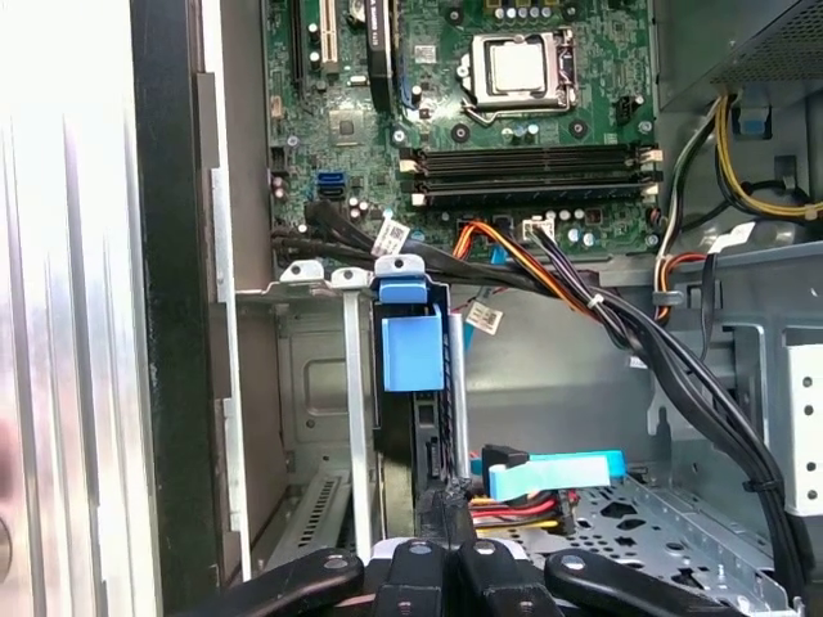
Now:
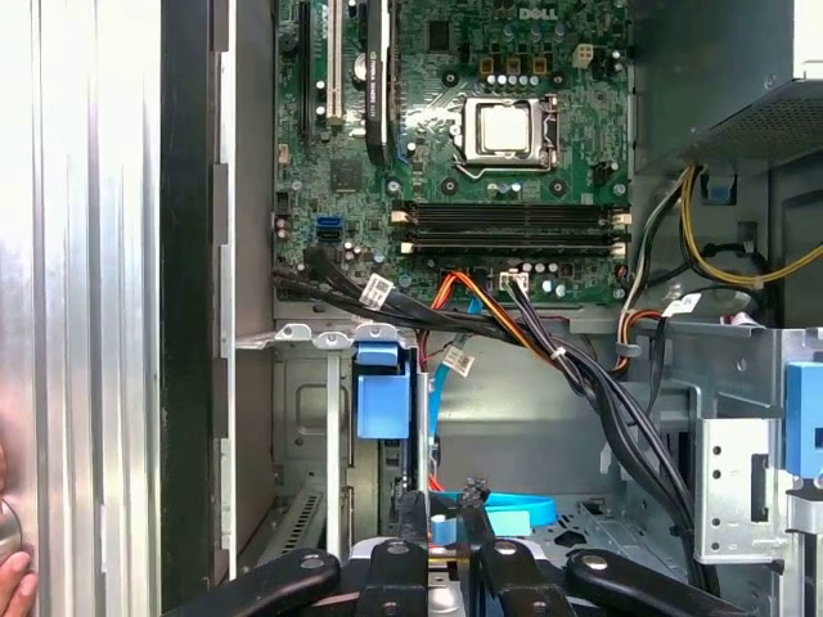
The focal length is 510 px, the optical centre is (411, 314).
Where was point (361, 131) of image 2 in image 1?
[361, 76]
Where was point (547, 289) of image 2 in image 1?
[573, 239]
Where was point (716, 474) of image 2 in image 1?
[809, 411]
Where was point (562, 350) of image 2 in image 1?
[600, 297]
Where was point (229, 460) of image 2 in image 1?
[234, 424]
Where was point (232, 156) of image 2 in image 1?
[219, 68]
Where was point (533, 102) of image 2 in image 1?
[545, 36]
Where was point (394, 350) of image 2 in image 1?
[422, 284]
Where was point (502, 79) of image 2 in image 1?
[511, 12]
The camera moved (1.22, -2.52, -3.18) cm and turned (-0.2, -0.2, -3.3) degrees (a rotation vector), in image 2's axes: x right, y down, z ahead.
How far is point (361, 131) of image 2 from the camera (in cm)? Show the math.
Match in image 1: (361, 76)
Lens distortion: small
With the camera's turn undone = (361, 76) rotated by (0.2, 0.2, 3.3) degrees = (377, 71)
Shift in y = 71 - 131 = -60 px
Pixels from centre = 71 - 314 = -243 px
Depth = (focal length * move down - pixels from centre * move ahead) / shift = (510 * (-2.52) - (-243) * (-3.18)) / (-60) = (-1285.2 - 772.74) / (-60) = -2057.94 / (-60) = 34.3 cm
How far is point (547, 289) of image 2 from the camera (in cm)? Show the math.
Match in image 1: (573, 239)
Lens distortion: small
With the camera's turn undone = (573, 239) rotated by (0.2, 0.2, 3.3) degrees = (579, 247)
Shift in y = 247 - 289 = -42 px
Pixels from centre = 247 - 314 = -67 px
Depth = (focal length * move down - pixels from centre * move ahead) / shift = (510 * (-2.52) - (-67) * (-3.18)) / (-42) = (-1285.2 - 213.06) / (-42) = -1498.26 / (-42) = 35.7 cm
